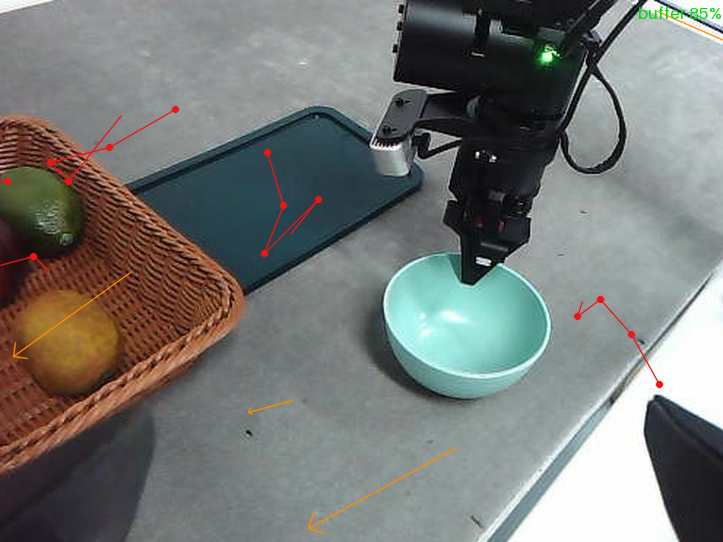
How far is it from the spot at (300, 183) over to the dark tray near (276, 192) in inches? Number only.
1.0
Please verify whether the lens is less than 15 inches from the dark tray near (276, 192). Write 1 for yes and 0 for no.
0
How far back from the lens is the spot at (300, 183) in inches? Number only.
24.7
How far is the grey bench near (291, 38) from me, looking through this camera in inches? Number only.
32.5
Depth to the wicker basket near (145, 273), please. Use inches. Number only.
19.6
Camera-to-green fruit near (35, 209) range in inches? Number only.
19.5
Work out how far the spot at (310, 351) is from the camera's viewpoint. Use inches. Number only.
19.6
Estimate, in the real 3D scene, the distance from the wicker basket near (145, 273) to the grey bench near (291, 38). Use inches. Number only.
17.5
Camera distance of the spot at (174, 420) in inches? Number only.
17.8
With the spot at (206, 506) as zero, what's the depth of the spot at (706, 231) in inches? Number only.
8.9
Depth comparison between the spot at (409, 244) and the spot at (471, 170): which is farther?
spot at (409, 244)
